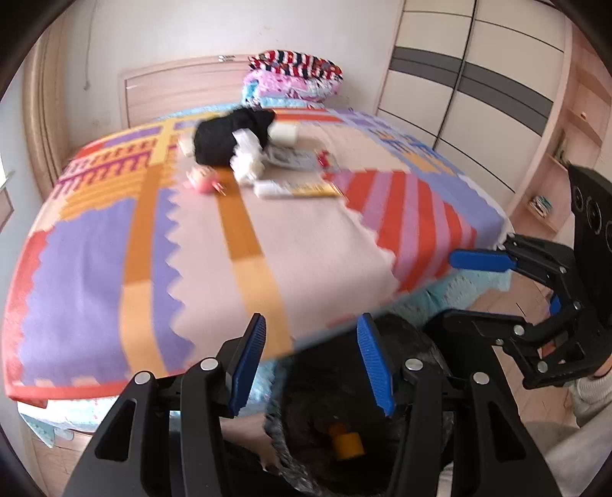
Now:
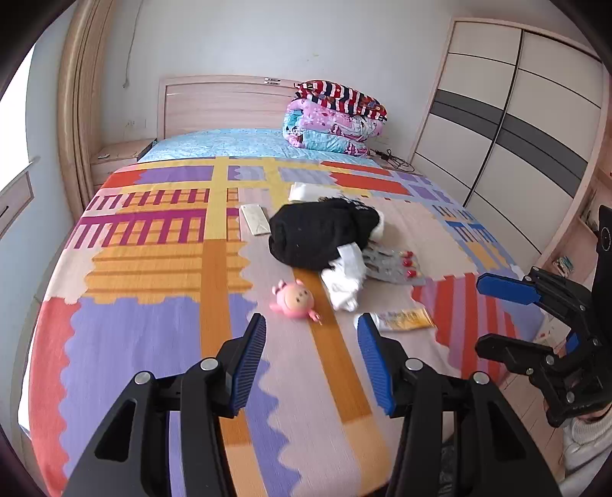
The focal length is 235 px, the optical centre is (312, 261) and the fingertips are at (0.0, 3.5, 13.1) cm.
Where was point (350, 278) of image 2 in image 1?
[245, 154]
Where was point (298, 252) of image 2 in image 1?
[208, 149]
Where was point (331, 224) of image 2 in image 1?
[230, 121]
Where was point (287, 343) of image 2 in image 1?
[195, 209]
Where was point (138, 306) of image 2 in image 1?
[94, 212]
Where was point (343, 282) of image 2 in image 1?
[241, 160]
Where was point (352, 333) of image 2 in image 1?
[254, 201]
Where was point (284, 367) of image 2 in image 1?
[189, 224]
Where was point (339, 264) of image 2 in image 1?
[238, 147]
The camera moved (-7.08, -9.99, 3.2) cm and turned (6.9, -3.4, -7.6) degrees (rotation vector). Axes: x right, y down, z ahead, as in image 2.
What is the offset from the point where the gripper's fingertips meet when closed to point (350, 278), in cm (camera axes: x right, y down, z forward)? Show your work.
In image 1: (245, 154)
Lens distortion: too large to triangulate
Depth by eye ~ 19.4 cm
Right of the camera = (x - centre x) * depth / focal length = (350 - 312) * 19.4 / 235 = 3.1 cm
Down from the camera = (y - centre y) * depth / focal length = (278 - 261) * 19.4 / 235 = 1.4 cm
Offset = (right, down, depth) - fingertips = (3.1, 1.4, 19.4) - (0.0, 3.5, 13.1) = (3.1, -2.1, 6.3) cm
Between the fingers? no
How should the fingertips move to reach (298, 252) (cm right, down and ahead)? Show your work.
In image 1: (208, 149)
Lens distortion: too large to triangulate
Depth by eye ~ 20.4 cm
Right of the camera = (x - centre x) * depth / focal length = (298 - 312) * 20.4 / 235 = -1.2 cm
Down from the camera = (y - centre y) * depth / focal length = (252 - 261) * 20.4 / 235 = -0.8 cm
Offset = (right, down, depth) - fingertips = (-1.2, -0.8, 20.4) - (0.0, 3.5, 13.1) = (-1.2, -4.3, 7.3) cm
Between the fingers? no
